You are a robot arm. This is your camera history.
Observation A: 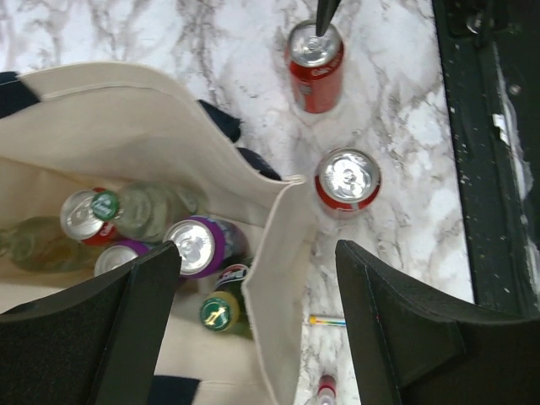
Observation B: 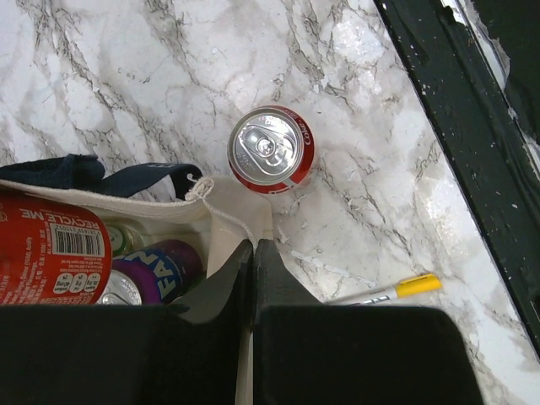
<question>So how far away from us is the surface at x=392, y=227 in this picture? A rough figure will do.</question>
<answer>33 centimetres</answer>
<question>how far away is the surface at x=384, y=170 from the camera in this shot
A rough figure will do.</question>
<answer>33 centimetres</answer>
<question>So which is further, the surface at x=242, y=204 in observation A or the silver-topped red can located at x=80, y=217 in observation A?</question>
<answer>the surface at x=242, y=204 in observation A</answer>
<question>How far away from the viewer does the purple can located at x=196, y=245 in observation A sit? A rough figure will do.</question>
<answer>33 centimetres</answer>
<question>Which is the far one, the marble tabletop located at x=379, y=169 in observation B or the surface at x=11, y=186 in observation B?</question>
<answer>the marble tabletop located at x=379, y=169 in observation B</answer>
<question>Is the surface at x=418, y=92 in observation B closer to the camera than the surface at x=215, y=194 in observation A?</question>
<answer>yep</answer>
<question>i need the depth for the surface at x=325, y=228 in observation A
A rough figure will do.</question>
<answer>42 centimetres</answer>
